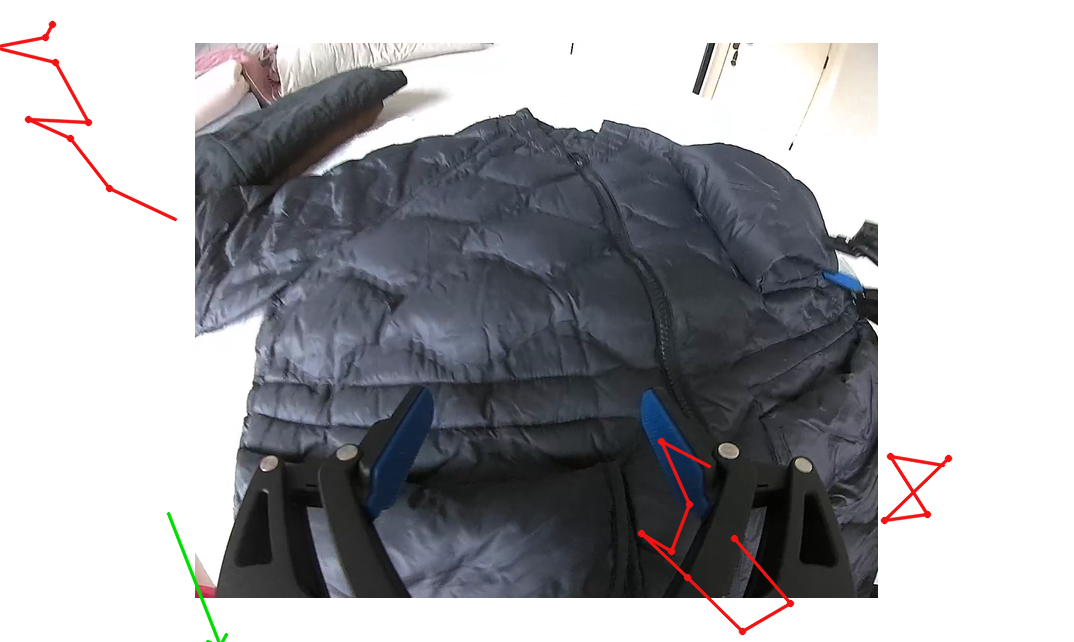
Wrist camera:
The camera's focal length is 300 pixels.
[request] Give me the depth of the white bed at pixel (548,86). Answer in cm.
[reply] 62 centimeters
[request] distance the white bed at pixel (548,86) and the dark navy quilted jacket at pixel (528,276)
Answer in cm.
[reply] 74 centimeters
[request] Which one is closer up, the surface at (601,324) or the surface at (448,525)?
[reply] The surface at (448,525)
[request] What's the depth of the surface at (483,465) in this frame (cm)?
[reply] 13 centimeters
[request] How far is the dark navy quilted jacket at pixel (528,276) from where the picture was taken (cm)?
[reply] 18 centimeters
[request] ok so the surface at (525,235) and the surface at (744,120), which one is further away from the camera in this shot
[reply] The surface at (744,120)
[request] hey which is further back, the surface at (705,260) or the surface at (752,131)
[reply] The surface at (752,131)
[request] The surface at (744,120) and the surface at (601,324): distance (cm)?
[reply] 137 centimeters
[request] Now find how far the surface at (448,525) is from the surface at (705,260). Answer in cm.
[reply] 25 centimeters
